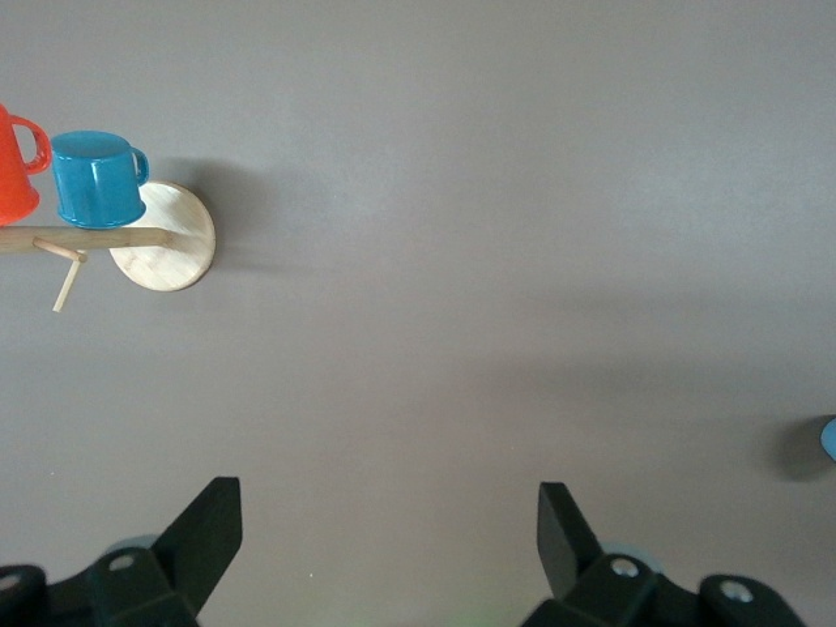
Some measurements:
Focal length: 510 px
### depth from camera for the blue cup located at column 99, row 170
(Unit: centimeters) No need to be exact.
45 cm.

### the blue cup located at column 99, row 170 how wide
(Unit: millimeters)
About 83 mm across.

